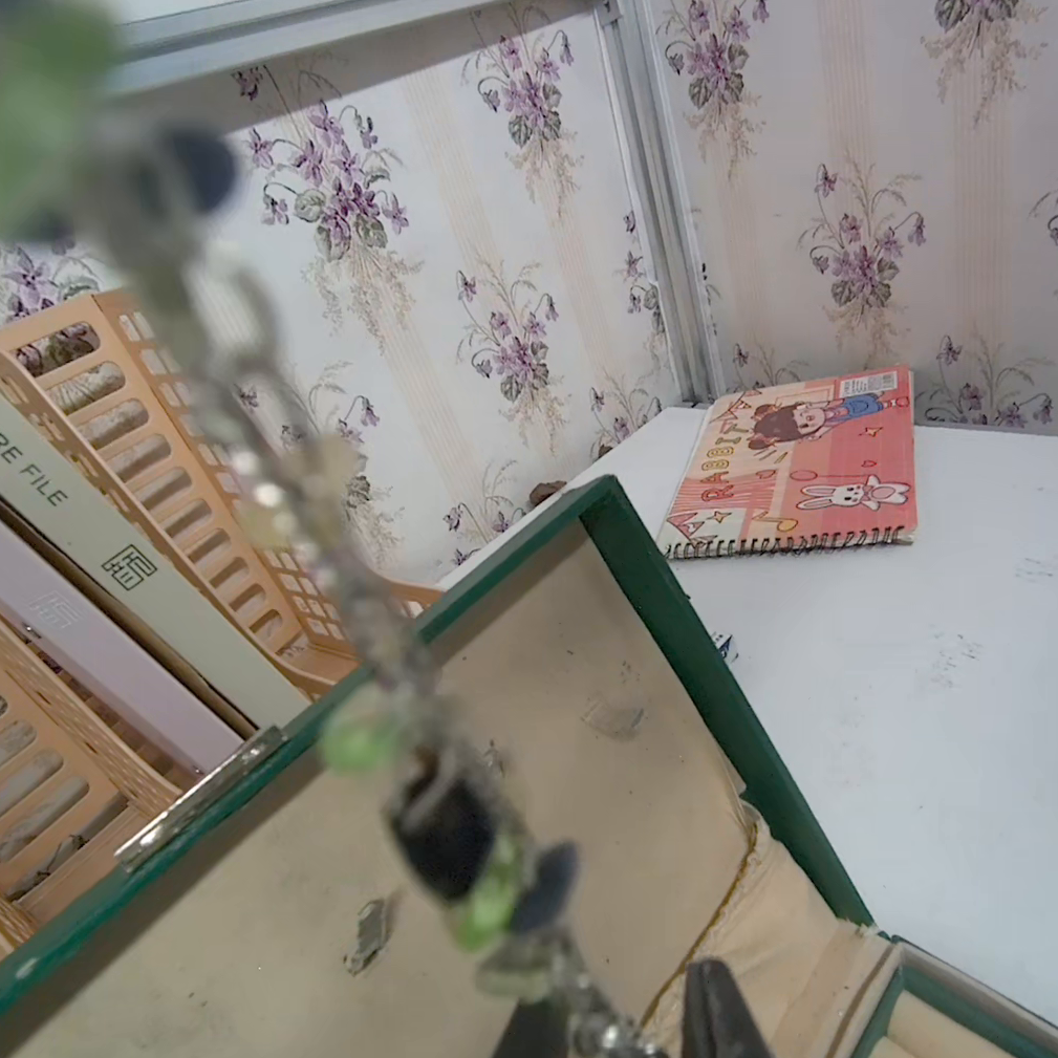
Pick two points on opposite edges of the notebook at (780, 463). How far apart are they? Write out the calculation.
Actual span ≈ 19.0 cm
Edge pixels: (686, 470), (913, 454)
Apparent span = sqrt((913 - 686)^2 + (470 - 454)^2) = 228 px
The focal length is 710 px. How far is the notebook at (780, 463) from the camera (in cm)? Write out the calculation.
Distance from the camera = focal length * actual span / apparent span = 710 * 19.0 / 228 = 59.2 cm
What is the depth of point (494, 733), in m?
0.176
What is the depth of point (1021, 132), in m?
0.539
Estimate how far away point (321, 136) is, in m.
0.536
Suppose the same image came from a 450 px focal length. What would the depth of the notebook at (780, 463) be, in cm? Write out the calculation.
Distance from the camera = focal length * actual span / apparent span = 450 * 19.0 / 228 = 37.5 cm
